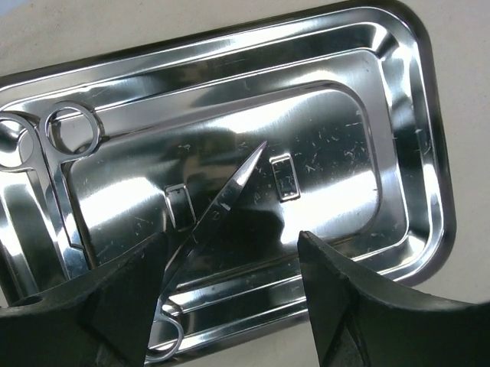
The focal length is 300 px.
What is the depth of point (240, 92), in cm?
15.8
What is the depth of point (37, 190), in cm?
14.9
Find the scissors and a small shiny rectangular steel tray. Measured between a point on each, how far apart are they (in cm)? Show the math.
Scissors: at (218, 209), depth ≈ 16.5 cm
Small shiny rectangular steel tray: at (332, 83), depth ≈ 16.4 cm
Difference across the image ≈ 9.4 cm
Depth difference = 16.5 - 16.4 = 0.1 cm
Distance = sqrt(difference across the image^2 + depth difference^2) = sqrt(9.4^2 + 0.1^2) = 9.4 cm
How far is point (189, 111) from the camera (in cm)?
15.6
